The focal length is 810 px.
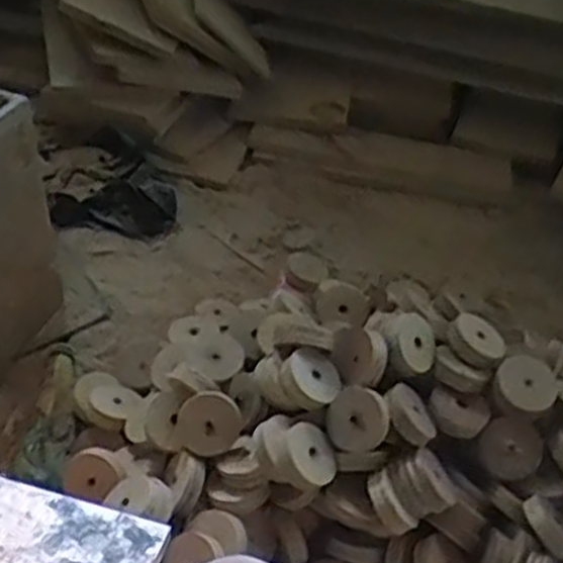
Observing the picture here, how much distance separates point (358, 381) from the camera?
2.725 feet

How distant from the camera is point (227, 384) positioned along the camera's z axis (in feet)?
2.896

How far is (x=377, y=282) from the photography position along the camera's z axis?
1.243 meters

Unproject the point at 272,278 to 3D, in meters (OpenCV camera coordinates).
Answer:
(-0.014, -0.004, 1.222)

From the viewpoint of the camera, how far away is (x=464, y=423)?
2.726 feet

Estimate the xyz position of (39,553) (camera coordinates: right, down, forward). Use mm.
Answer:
(-148, 166, 488)

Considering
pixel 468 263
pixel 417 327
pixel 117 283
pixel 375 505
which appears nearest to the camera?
pixel 375 505

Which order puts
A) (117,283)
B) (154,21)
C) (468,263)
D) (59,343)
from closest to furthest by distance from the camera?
(59,343)
(117,283)
(468,263)
(154,21)

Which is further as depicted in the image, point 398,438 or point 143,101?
point 143,101

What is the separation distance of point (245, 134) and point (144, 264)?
1.391ft

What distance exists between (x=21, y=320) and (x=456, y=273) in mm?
703

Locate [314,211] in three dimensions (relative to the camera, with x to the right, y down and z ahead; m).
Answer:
(0.056, -0.118, 1.365)

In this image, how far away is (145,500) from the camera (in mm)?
768

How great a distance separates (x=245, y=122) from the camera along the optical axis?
4.977 feet

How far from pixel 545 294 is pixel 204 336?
0.561 m

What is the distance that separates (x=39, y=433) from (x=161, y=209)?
49.8 cm

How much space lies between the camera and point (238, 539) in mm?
759

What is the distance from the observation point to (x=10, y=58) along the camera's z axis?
172.3 centimetres

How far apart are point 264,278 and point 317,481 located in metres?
0.502

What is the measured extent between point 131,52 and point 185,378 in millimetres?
838

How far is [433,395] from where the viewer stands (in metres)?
0.838

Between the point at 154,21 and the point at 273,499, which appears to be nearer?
the point at 273,499

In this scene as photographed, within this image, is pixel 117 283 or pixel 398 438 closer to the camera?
pixel 398 438
